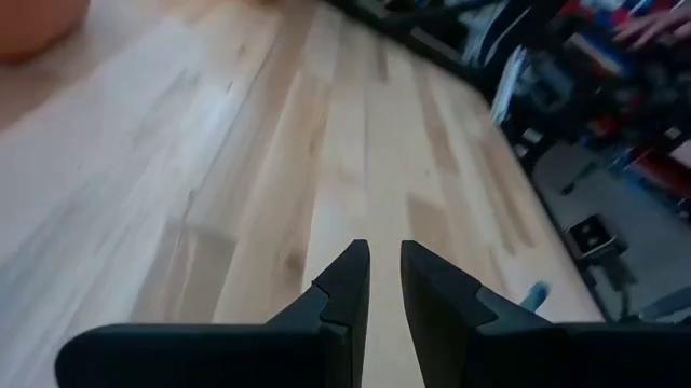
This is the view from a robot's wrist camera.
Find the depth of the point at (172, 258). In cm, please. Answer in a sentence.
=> Looking through the camera, the point at (172, 258) is about 16.2 centimeters away.
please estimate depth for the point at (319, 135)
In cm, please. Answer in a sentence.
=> The point at (319, 135) is at a depth of 27.8 centimeters.
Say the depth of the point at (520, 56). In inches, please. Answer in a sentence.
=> The distance between the lens and the point at (520, 56) is 25.5 inches.
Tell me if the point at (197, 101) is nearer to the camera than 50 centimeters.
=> yes
